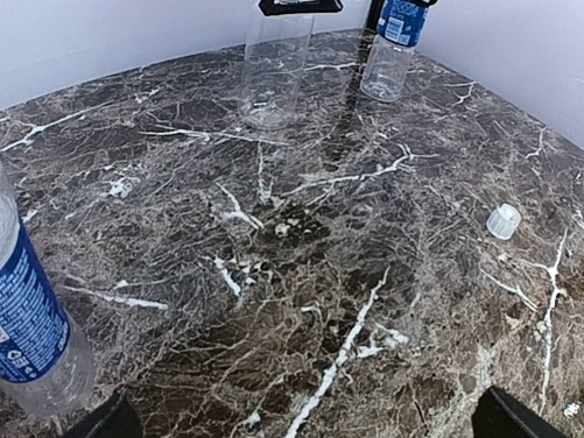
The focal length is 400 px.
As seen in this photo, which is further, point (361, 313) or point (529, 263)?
point (529, 263)

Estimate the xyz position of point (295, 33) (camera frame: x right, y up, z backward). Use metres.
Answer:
(0.003, 0.194, -0.389)

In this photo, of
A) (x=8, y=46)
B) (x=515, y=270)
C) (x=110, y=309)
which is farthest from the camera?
(x=8, y=46)

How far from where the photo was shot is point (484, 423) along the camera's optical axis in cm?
8.7

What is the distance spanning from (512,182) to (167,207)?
1.391 ft

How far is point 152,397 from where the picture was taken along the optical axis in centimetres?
22.8

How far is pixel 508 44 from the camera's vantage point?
704mm

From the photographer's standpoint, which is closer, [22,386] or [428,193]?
[22,386]

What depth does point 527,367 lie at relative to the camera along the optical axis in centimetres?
27.8

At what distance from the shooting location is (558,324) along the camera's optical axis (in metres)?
0.314

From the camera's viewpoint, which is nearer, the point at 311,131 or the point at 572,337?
the point at 572,337

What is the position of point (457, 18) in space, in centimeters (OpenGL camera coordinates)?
(36.8, 44.5, -76.2)

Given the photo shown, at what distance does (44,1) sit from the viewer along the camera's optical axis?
0.401 metres

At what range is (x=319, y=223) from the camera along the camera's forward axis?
0.365 meters

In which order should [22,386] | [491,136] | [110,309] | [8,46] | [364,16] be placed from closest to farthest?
1. [22,386]
2. [110,309]
3. [8,46]
4. [491,136]
5. [364,16]

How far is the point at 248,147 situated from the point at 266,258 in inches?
6.12

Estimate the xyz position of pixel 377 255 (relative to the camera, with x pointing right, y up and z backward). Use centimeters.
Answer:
(7.4, -3.2, -34.6)

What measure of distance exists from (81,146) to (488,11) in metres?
0.806

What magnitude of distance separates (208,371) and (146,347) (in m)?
0.045

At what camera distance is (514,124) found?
618 mm

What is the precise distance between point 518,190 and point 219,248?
1.259 feet

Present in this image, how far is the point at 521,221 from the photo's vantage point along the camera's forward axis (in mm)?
416

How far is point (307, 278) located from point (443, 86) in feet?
1.719
